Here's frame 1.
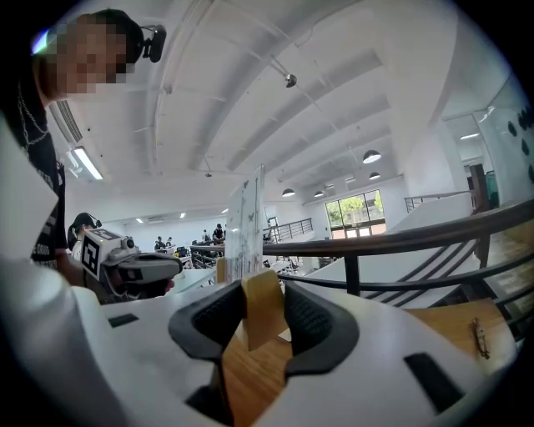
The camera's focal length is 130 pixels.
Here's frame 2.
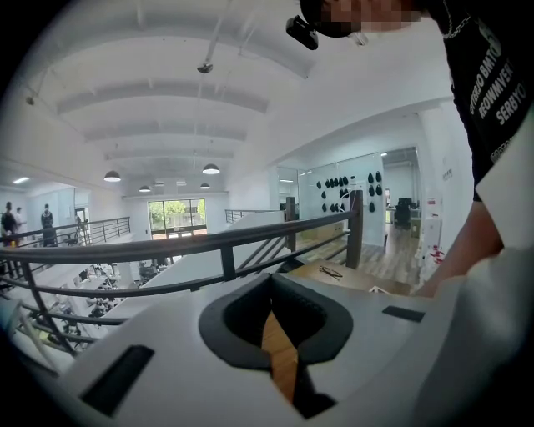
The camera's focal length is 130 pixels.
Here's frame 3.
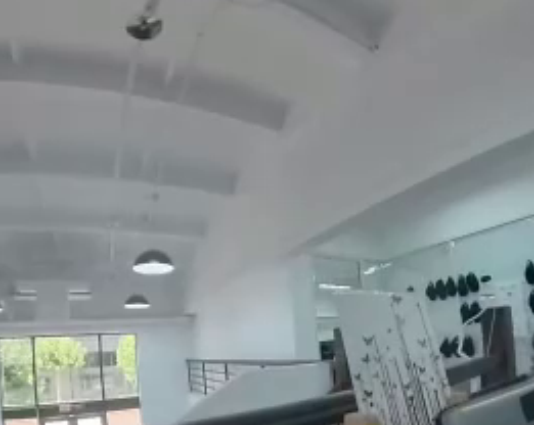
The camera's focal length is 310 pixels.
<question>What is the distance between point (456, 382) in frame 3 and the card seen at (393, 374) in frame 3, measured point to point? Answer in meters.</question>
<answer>1.25 m</answer>
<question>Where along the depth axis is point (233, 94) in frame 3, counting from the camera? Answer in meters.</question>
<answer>3.59 m</answer>
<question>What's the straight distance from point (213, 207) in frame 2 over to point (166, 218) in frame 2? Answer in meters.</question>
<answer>2.50 m</answer>
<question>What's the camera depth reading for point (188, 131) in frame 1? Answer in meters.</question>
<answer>2.38 m</answer>
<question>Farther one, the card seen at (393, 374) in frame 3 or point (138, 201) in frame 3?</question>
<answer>Point (138, 201) in frame 3</answer>
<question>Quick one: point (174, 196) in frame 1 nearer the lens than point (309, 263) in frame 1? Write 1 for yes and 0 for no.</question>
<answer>1</answer>
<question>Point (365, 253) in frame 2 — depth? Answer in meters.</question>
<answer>2.38 m</answer>
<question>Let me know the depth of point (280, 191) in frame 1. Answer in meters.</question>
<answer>6.26 m</answer>
